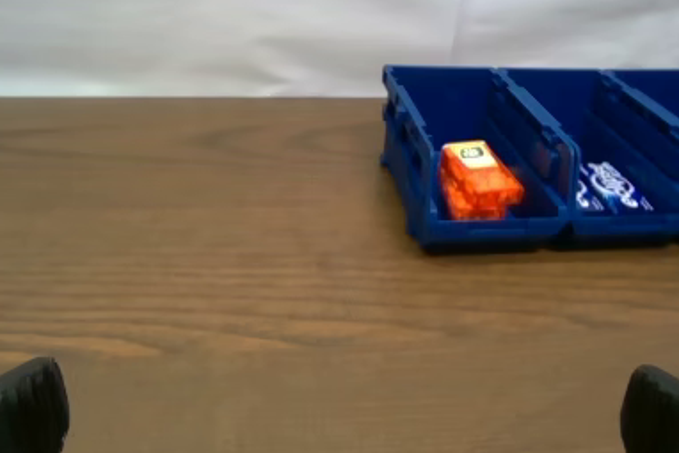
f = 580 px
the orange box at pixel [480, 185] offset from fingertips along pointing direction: 11.5 in
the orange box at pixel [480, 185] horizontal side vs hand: right
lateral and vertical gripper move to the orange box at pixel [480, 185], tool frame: right by 3.3 in / down by 4.1 in
